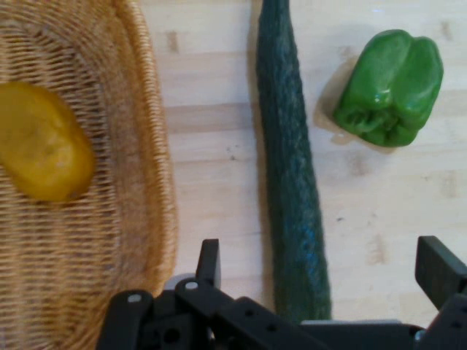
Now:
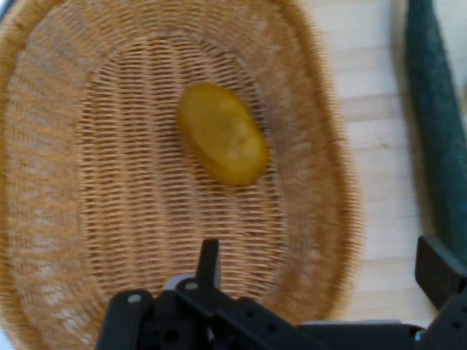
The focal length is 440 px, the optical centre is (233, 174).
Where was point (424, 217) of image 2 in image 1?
[267, 235]
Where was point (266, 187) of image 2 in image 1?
[99, 201]
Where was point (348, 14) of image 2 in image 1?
[205, 14]
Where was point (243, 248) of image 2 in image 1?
[65, 270]
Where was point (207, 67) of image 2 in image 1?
[41, 63]
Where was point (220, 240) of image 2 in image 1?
[40, 262]
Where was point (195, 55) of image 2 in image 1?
[28, 48]
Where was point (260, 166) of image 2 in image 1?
[75, 180]
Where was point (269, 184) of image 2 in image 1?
[103, 197]
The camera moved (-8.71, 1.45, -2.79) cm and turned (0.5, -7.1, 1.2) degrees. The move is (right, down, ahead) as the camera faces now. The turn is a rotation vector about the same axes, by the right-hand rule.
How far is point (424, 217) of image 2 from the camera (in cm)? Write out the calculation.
Same point in image 1: (267, 235)
Lens distortion: small
With the camera's turn undone = (267, 235) rotated by (-0.5, 7.1, -1.2) degrees = (324, 239)
Disparity in x = 324 - 424 = -100 px
Pixels from centre = 324 - 233 = 91 px
Depth = (focal length · move right - pixels from centre · move ahead) / disparity = (440 · (-8.71) - 91 · (-2.79)) / (-100) = (-3832.4 - (-253.89)) / (-100) = -3578.51 / (-100) = 35.8 cm
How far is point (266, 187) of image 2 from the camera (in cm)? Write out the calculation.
Same point in image 1: (99, 201)
Lens distortion: small
With the camera's turn undone = (99, 201) rotated by (-0.5, 7.1, -1.2) degrees = (157, 206)
Disparity in x = 157 - 266 = -109 px
Pixels from centre = 157 - 233 = -76 px
Depth = (focal length · move right - pixels from centre · move ahead) / disparity = (440 · (-8.71) - (-76) · (-2.79)) / (-109) = (-3832.4 - 212.04) / (-109) = -4044.44 / (-109) = 37.1 cm
